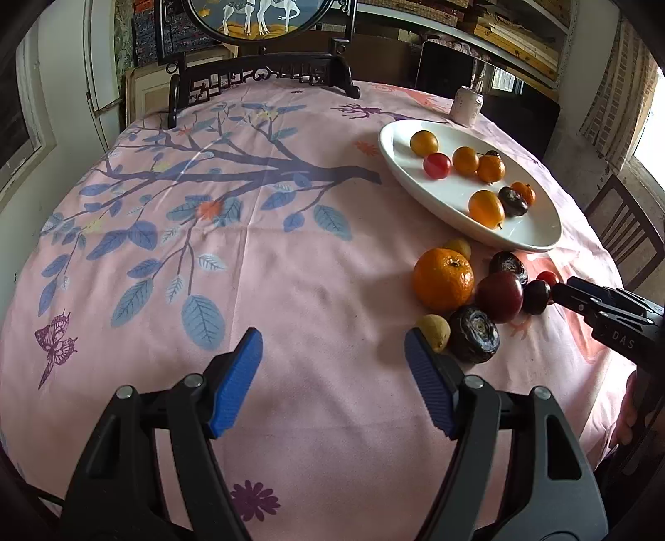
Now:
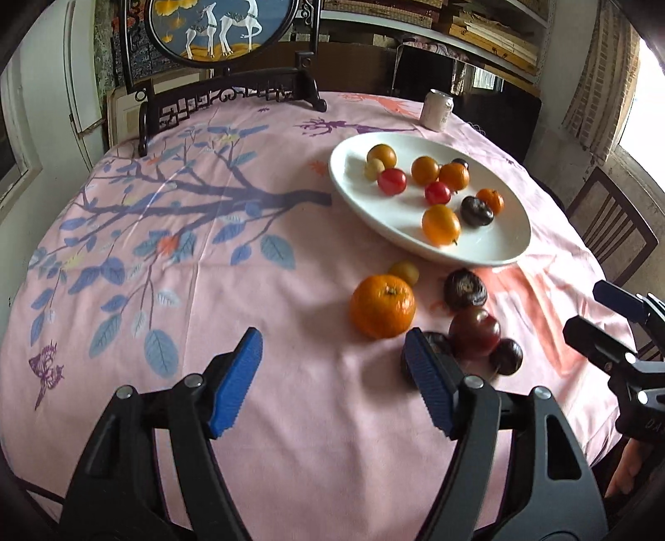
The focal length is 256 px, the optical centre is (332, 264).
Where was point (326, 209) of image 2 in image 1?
[377, 185]
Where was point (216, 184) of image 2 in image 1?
[258, 154]
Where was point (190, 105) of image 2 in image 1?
[222, 82]
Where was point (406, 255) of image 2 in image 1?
[457, 234]
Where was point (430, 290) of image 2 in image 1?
[478, 269]
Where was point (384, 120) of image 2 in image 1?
[417, 111]
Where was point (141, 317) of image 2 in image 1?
[178, 282]
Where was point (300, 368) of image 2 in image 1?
[365, 339]
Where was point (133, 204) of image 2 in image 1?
[164, 171]
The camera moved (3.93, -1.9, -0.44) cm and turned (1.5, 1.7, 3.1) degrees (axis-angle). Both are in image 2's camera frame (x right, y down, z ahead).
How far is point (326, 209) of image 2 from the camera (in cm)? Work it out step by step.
Same point in image 1: (377, 185)
Lens distortion: small
Corrected for the turn = (377, 185) rotated by (-1.5, -1.7, -3.1) degrees = (365, 191)
Parallax in x = 365 − 326 = 39 px
Pixels from centre = 365 − 332 = 33 px
Depth = (focal length × move right − pixels from centre × move ahead) ÷ parallax = (256 × 3.93 − 33 × (-0.44)) ÷ 39 = (1006.08 − (-14.52)) ÷ 39 = 1020.6 ÷ 39 = 26.2 cm
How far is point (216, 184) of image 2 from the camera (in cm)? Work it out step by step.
Same point in image 1: (258, 154)
Lens distortion: too large to triangulate
Estimated depth ≈ 27.6 cm
